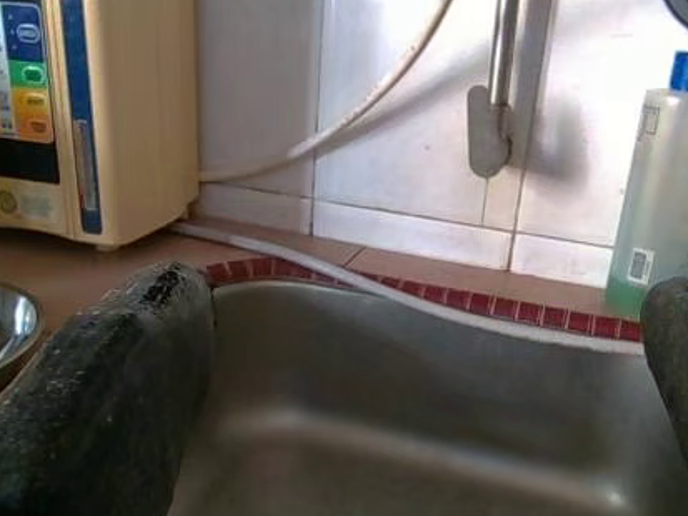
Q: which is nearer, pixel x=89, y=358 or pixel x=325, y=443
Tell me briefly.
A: Pixel x=89, y=358 is nearer the lens.
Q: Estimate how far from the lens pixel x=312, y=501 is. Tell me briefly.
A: It's 0.545 m away.
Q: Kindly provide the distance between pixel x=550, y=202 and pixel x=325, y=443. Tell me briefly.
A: Somewhere around 0.291 m.
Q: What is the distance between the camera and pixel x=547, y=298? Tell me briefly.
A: Looks like 0.555 m.
